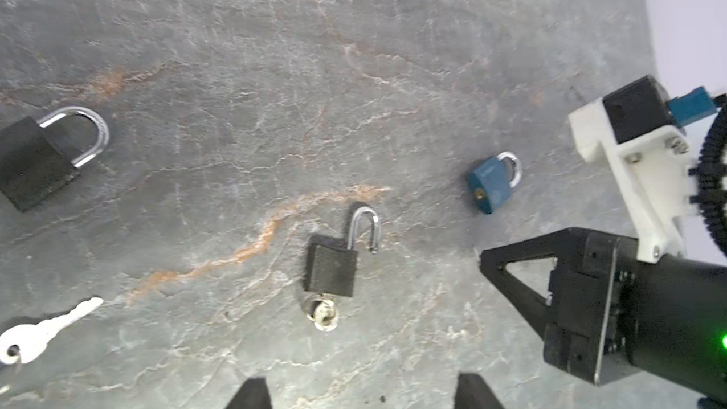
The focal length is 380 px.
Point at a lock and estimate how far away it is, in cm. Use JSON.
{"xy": [16, 157], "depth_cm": 17.1}
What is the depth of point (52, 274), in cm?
18.1
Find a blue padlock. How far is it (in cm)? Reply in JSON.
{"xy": [491, 181], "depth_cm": 32.4}
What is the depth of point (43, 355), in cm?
17.4
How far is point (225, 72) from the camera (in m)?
0.24
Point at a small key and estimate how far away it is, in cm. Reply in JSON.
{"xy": [20, 345], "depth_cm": 17.0}
